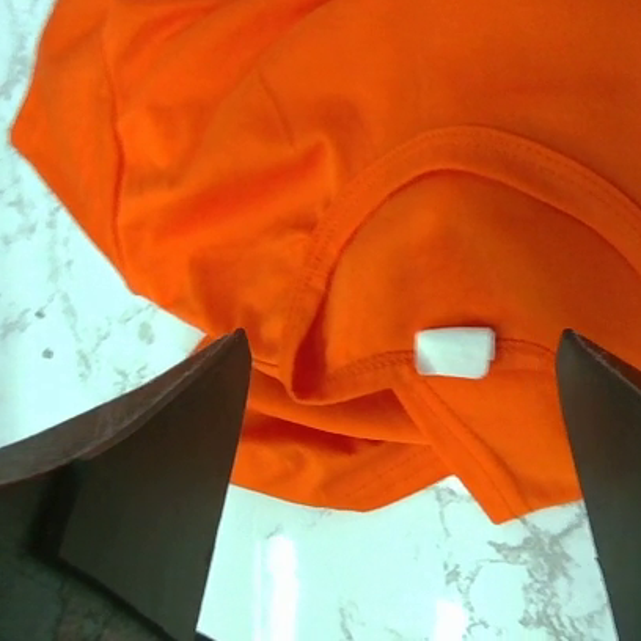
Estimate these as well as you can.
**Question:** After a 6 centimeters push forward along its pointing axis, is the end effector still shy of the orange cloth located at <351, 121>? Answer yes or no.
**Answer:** yes

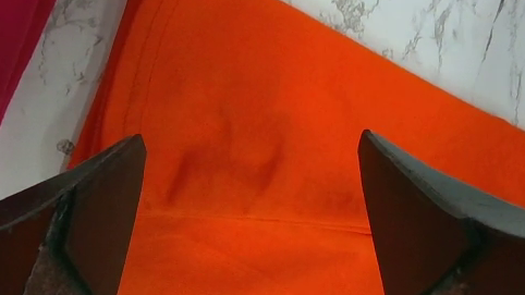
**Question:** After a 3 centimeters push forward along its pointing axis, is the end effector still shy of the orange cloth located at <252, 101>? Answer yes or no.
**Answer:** yes

